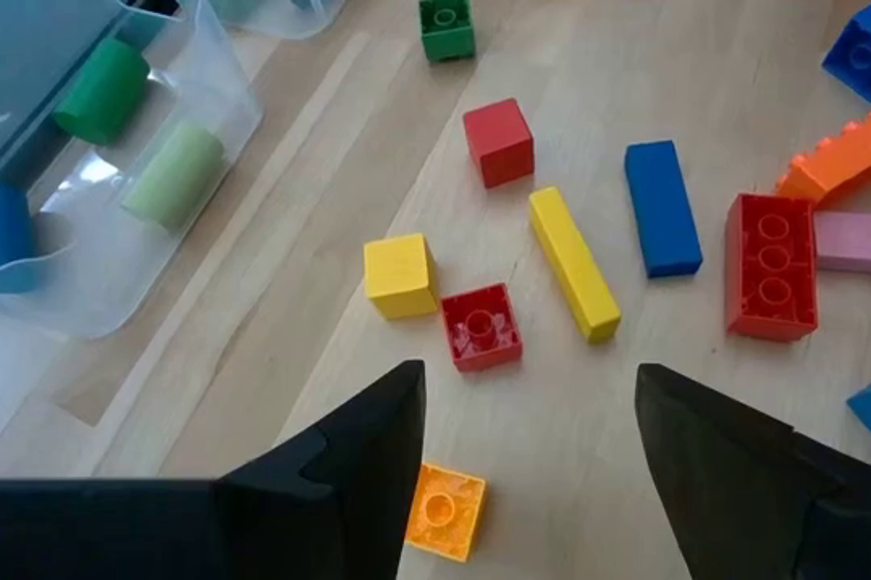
- Hey, is the hand aimed at the yellow block located at (589, 296) to within about 3cm? Yes or no?
- no
- how much left or right till im lined up with the small red block located at (485, 340)
In centimetres, please.
- left 0.4cm
- How far ahead of the fingertips is the yellow block located at (589, 296), measured along the gripper's pointing direction (centimetres)?
- about 12.4cm
- find the forward offset of the small red block located at (485, 340) from the fingertips along the tool axis
In centimetres, please.
- about 12.0cm
